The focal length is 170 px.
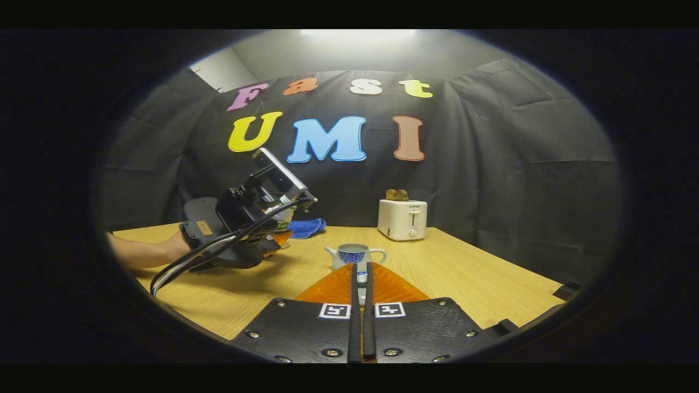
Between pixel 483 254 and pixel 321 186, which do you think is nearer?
pixel 483 254

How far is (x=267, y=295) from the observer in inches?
7.92

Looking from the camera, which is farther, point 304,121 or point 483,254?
point 304,121

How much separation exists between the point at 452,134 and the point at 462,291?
84.0cm

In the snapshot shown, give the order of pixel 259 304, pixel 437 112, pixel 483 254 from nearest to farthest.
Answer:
pixel 259 304 < pixel 483 254 < pixel 437 112

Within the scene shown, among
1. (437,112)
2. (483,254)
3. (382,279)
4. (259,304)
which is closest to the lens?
(382,279)

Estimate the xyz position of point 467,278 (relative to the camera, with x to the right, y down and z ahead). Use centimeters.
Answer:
(24.1, 16.0, 23.7)

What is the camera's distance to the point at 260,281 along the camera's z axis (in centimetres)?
23.9

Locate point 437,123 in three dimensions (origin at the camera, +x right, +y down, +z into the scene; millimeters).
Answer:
(490, -553, 695)

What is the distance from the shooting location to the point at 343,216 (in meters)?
0.755

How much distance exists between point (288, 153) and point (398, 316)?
2.652 ft

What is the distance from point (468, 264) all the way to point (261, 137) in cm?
103.5

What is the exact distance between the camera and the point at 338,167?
28.44 inches

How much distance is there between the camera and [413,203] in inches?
20.76

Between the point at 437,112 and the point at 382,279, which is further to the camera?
the point at 437,112

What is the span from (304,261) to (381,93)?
3.227ft

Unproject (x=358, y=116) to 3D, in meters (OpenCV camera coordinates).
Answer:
(0.042, -0.525, 0.694)

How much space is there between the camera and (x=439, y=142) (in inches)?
27.75

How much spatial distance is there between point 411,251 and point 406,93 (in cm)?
95.9

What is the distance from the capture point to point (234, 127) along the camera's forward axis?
64.9 cm

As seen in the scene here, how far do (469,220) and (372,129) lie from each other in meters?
0.676

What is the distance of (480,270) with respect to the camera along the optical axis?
10.02 inches

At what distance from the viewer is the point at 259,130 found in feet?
2.245
